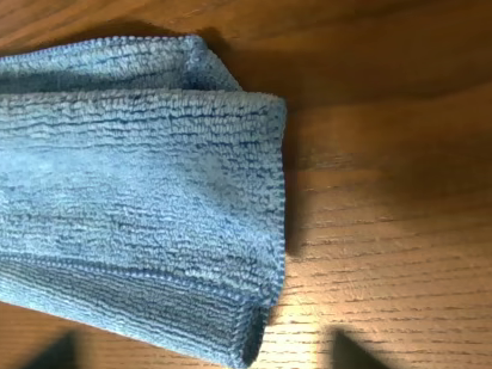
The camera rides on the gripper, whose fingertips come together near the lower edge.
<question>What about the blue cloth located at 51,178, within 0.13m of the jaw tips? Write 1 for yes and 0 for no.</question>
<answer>1</answer>
